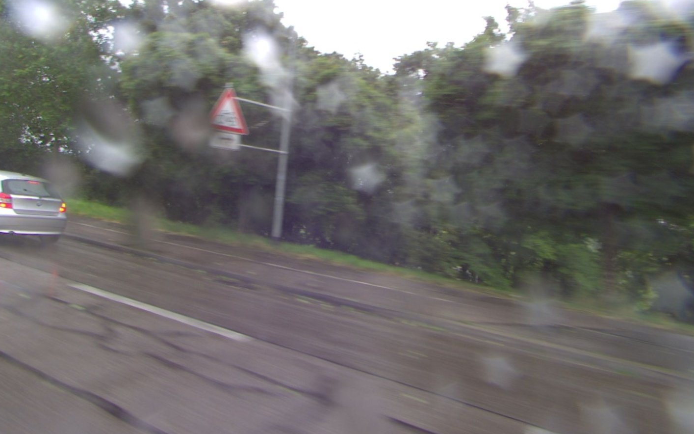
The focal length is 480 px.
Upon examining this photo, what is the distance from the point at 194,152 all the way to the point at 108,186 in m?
13.1

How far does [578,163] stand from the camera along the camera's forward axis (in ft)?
31.8

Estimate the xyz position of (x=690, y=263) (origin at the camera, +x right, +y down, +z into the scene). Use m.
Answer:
(16.34, 2.15, 24.42)

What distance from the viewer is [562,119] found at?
30.4ft

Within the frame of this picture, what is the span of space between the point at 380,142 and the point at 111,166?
12.9 meters

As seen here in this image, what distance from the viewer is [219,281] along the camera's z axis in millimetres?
9136

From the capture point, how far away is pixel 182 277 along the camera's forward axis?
28.4ft

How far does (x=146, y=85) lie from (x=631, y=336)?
40.3 feet

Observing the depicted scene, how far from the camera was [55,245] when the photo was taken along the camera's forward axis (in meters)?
9.28

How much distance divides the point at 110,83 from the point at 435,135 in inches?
746

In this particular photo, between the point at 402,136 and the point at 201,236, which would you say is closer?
the point at 201,236

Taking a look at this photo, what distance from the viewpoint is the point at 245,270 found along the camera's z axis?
974 cm

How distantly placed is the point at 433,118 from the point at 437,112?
0.55 feet

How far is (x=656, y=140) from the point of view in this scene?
848 centimetres

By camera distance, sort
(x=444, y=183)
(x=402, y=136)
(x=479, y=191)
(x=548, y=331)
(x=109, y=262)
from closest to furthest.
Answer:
(x=548, y=331), (x=109, y=262), (x=479, y=191), (x=444, y=183), (x=402, y=136)

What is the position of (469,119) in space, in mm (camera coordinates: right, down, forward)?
(2750, -2136, 11202)

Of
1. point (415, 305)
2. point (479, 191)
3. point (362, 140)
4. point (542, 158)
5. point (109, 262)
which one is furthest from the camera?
point (362, 140)

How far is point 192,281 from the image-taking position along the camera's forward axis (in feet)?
27.9

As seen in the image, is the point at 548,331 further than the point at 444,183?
No

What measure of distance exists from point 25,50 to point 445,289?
2071 cm

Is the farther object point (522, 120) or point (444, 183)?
point (444, 183)

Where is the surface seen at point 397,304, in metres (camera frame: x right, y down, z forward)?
(0.83, 1.42, 8.29)

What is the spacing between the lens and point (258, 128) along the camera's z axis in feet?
49.2
